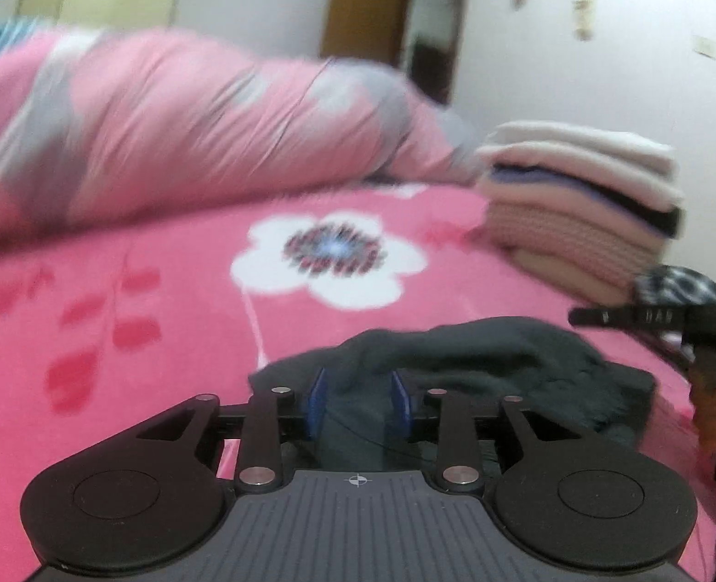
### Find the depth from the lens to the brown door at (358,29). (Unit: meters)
The brown door at (358,29) sits about 1.911 meters away.

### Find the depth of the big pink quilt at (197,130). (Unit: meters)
The big pink quilt at (197,130) sits about 0.394 meters away.

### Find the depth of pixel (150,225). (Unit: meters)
Pixel (150,225) sits about 0.411 meters away.

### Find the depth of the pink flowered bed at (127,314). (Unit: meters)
The pink flowered bed at (127,314) sits about 0.261 meters away.

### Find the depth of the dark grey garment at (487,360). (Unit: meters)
The dark grey garment at (487,360) sits about 0.193 meters away.

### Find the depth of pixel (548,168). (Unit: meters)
Pixel (548,168) sits about 0.397 meters away.

